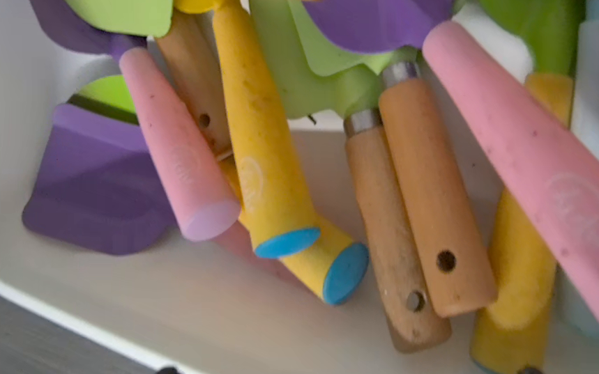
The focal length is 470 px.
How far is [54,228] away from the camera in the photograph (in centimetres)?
28.6

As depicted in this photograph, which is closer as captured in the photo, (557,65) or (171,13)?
(557,65)

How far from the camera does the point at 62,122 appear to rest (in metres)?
0.288

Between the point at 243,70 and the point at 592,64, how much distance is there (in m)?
0.128

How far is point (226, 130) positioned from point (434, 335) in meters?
0.120

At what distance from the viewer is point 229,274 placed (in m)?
0.246

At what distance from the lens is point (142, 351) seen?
0.214 meters

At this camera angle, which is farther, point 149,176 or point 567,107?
point 149,176

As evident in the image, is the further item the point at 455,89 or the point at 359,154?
the point at 359,154

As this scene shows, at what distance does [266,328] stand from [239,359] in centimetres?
1.7

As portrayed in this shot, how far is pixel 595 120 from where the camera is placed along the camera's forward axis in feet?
0.459

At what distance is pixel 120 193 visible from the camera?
0.283 m

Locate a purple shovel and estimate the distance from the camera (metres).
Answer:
(558, 171), 0.118 metres

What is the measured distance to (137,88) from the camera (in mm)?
226

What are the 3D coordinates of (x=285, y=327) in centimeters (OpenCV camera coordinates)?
(-0.4, 5.4, 20.8)

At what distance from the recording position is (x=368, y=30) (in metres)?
0.178

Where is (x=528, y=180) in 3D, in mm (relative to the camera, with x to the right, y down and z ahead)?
(64, -2, 124)

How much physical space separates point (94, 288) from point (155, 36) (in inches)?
4.73
